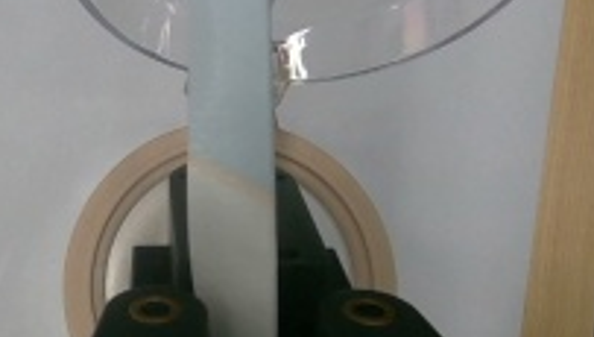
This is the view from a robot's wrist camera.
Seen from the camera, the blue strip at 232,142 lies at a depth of 0.087 m.
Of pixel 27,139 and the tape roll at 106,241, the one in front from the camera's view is the tape roll at 106,241.
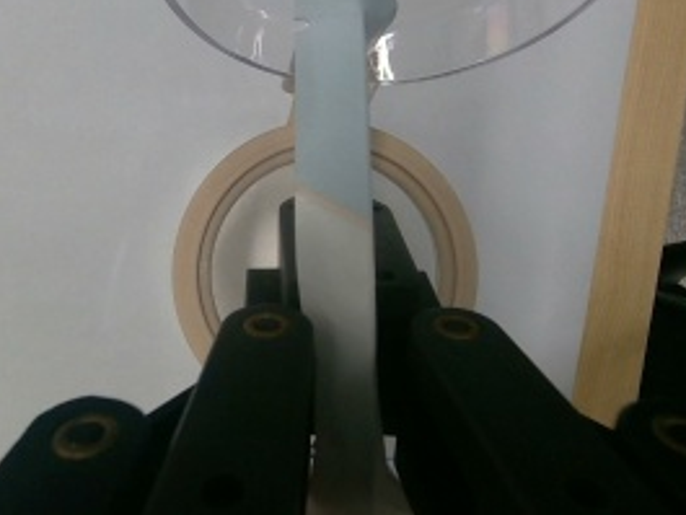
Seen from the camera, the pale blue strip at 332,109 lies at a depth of 0.091 m.
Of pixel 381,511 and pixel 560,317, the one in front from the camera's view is pixel 381,511.
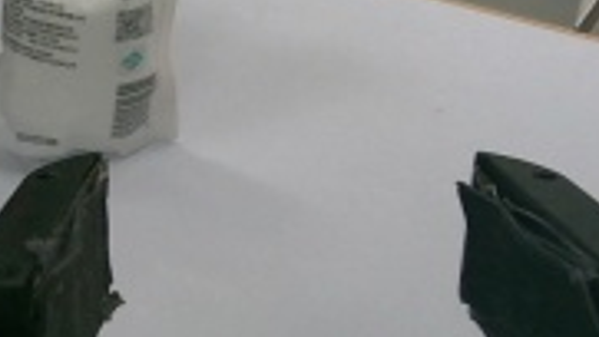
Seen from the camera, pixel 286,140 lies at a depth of 0.366 m.
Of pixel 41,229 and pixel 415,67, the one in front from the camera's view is pixel 41,229.
